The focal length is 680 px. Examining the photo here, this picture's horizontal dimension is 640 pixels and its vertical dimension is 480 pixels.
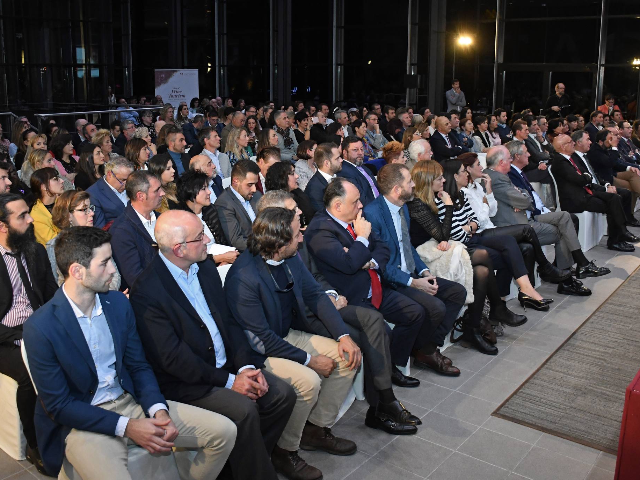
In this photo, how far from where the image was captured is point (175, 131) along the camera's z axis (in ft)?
23.3

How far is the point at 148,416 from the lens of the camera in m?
2.85

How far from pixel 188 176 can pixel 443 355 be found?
7.20 ft

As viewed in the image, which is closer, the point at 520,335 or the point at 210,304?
the point at 210,304

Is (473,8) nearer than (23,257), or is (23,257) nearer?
(23,257)

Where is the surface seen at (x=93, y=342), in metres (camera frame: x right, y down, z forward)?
(-0.95, 0.43, 2.81)

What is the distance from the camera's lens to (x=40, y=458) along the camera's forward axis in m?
3.10

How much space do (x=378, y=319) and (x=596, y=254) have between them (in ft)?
14.8

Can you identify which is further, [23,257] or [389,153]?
[389,153]

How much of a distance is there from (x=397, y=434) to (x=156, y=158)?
2.83 m

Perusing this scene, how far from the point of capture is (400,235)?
464cm

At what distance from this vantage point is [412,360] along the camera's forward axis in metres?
4.69

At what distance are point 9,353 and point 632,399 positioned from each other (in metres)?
2.85

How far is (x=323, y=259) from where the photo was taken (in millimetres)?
4085

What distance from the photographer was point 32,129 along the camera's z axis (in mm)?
8120

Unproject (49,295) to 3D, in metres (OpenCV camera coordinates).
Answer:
(-1.44, 0.30, 3.54)

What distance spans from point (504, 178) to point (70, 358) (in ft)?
14.6

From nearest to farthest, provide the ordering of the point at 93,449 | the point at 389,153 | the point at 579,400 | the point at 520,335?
the point at 93,449 → the point at 579,400 → the point at 520,335 → the point at 389,153

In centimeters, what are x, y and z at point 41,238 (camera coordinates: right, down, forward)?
(-185, -1, 444)

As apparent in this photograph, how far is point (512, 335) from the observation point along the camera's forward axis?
5241mm

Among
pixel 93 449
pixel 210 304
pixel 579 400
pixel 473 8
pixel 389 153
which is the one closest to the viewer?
pixel 93 449

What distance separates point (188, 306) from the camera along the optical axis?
3.05 m

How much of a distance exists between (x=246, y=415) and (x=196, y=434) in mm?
233
